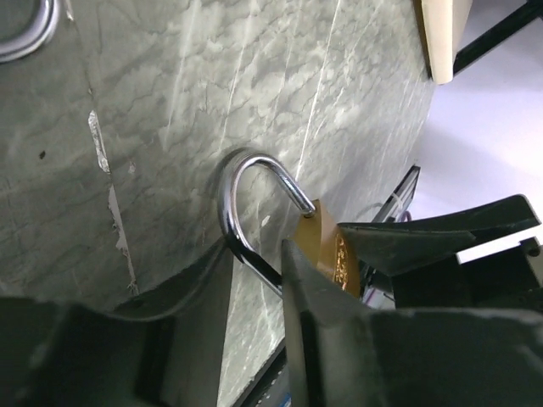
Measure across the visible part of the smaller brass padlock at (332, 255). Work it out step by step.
Actual size: about 5.2 cm
Edge pixels: (303, 216), (359, 292)
Size in pixels = sqrt((359 - 303)^2 + (292 - 216)^2) = 94 px
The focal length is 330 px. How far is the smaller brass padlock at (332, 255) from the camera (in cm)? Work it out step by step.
Depth = focal length * actual size / size in pixels = 330 * 5.2 / 94 = 18.3 cm
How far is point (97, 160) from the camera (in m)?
0.093
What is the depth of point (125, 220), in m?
0.107
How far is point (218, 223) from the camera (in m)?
0.152
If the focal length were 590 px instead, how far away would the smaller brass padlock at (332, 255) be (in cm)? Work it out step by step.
Depth = focal length * actual size / size in pixels = 590 * 5.2 / 94 = 32.6 cm
